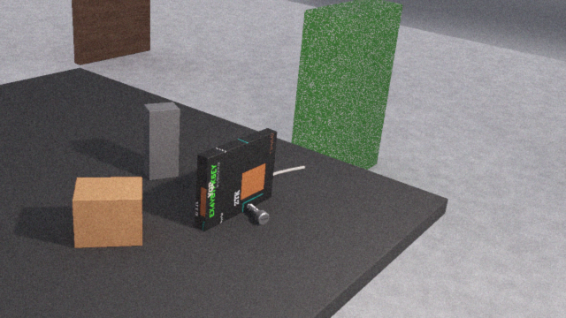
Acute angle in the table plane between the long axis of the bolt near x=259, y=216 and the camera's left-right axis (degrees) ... 56 degrees
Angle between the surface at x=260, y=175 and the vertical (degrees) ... 0 degrees
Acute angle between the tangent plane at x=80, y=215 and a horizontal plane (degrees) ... 90 degrees
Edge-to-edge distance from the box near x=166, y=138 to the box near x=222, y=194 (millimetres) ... 128 mm
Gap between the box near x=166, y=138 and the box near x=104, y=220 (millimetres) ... 126 mm
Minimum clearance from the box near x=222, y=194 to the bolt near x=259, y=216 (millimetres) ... 4 mm
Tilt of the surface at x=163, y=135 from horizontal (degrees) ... 90 degrees
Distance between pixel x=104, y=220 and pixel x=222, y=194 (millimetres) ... 162 mm
